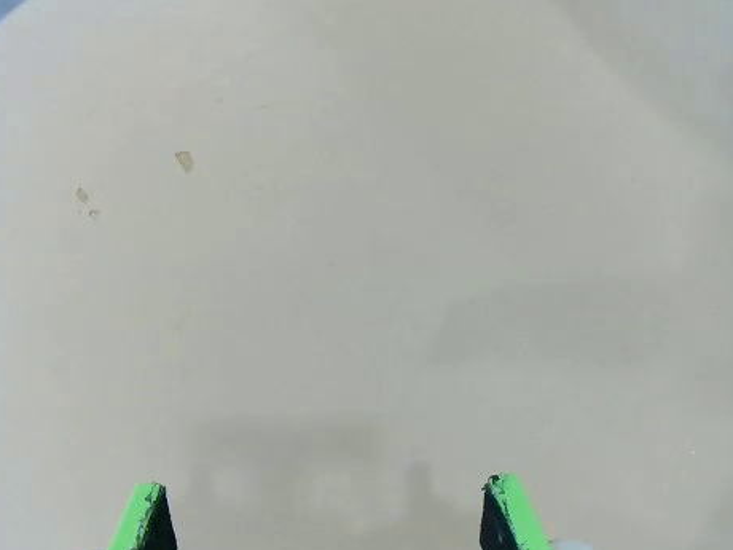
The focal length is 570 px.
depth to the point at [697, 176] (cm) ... 26.8
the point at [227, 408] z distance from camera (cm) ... 25.5
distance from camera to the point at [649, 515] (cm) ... 23.4
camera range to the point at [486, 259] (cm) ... 26.5
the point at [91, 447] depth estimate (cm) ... 25.2
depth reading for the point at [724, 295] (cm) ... 25.4
